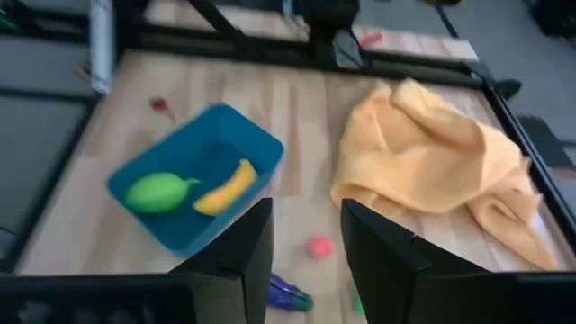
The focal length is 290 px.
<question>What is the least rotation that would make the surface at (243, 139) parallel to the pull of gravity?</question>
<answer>7 degrees</answer>
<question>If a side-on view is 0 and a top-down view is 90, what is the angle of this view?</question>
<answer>55 degrees</answer>
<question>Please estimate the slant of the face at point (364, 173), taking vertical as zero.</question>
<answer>88 degrees</answer>
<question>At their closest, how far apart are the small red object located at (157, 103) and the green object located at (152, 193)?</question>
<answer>13.3 cm</answer>
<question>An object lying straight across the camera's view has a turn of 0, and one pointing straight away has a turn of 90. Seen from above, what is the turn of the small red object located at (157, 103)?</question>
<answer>25 degrees</answer>
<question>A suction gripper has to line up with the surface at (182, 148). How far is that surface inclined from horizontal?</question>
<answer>83 degrees</answer>
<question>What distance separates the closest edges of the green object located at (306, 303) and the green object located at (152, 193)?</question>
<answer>17.2 cm</answer>
